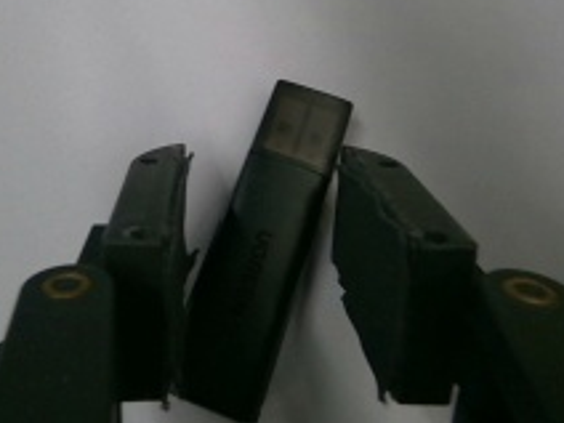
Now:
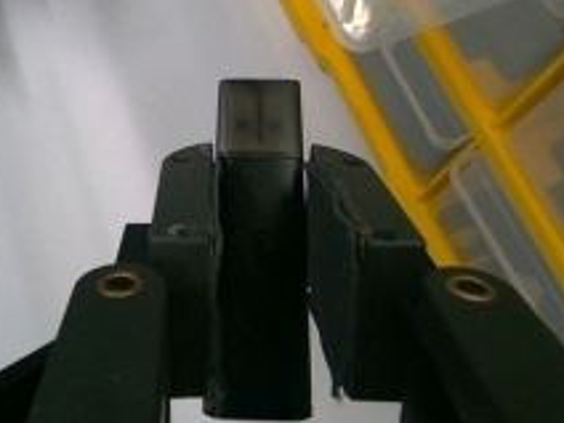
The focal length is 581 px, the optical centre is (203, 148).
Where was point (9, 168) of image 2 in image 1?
out of view
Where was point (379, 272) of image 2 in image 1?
on the gripper
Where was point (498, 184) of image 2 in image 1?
out of view
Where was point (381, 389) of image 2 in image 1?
on the gripper
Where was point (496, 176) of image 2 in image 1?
out of view
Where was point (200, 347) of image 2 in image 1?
on the gripper
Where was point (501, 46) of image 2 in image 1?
out of view
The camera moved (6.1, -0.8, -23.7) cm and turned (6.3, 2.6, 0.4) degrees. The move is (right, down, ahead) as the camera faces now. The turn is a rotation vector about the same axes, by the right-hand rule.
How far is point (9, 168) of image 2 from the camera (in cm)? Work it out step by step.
Match in image 1: out of view, so can't triangulate
Estimated depth: about 36.1 cm
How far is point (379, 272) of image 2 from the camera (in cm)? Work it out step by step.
Match in image 1: it moves with the camera, so can't triangulate
Estimated depth: about 6.7 cm
